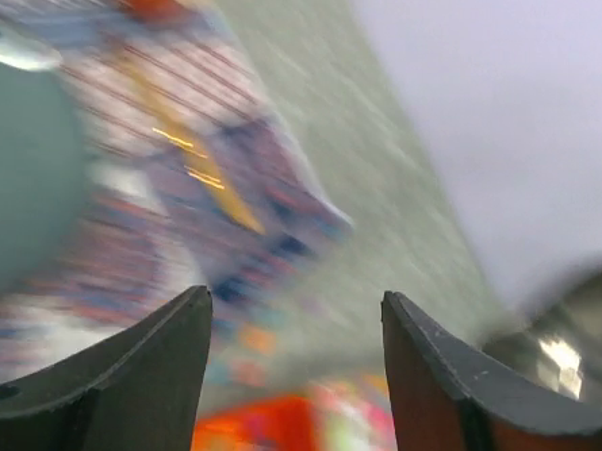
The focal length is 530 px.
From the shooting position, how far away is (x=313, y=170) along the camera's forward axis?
0.595 meters

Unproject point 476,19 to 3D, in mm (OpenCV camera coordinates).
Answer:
(247, -290, 740)

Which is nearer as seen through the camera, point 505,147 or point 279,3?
point 279,3

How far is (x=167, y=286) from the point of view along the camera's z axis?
415mm

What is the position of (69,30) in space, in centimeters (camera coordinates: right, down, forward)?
(-18.5, -15.6, 43.1)

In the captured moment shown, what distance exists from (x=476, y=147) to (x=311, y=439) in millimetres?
552

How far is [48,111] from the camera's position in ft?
1.237

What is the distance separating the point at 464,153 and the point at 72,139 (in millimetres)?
604

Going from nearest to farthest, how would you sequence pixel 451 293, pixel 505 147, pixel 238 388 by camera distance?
pixel 238 388, pixel 451 293, pixel 505 147

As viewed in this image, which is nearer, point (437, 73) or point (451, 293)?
point (451, 293)

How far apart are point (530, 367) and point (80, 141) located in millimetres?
325

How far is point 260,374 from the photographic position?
0.451m

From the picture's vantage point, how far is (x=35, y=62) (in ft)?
1.258

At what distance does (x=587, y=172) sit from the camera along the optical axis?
2.386ft

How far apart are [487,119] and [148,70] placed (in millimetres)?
513

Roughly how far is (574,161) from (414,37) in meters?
0.295

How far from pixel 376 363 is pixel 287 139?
260 mm

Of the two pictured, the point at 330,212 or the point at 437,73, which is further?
the point at 437,73

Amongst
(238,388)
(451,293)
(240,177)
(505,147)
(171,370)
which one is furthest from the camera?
(505,147)

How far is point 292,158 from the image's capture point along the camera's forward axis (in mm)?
574

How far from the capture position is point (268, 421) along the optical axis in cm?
43.0

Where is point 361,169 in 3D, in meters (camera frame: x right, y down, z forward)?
(0.077, -0.070, 0.665)

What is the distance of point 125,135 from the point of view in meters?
0.434
